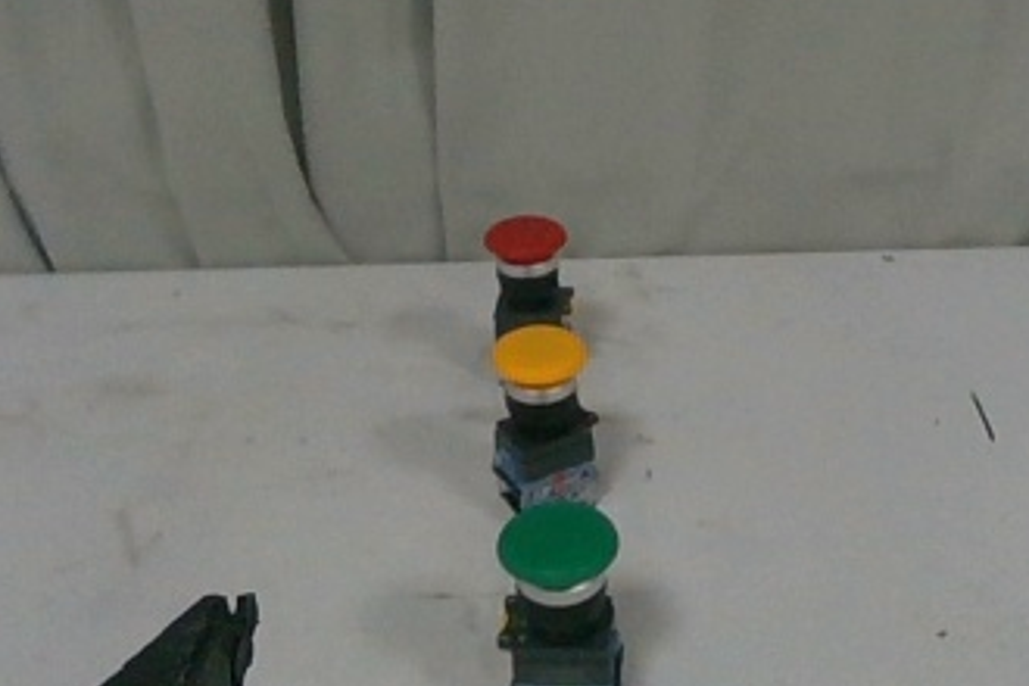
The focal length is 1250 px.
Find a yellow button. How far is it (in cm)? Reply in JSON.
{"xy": [544, 353], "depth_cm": 48.2}
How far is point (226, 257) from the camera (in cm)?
70.0
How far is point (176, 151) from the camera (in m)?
0.649
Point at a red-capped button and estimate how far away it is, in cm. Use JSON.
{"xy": [522, 238], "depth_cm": 56.8}
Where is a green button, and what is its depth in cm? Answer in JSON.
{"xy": [556, 544], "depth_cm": 38.4}
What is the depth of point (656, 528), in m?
0.506
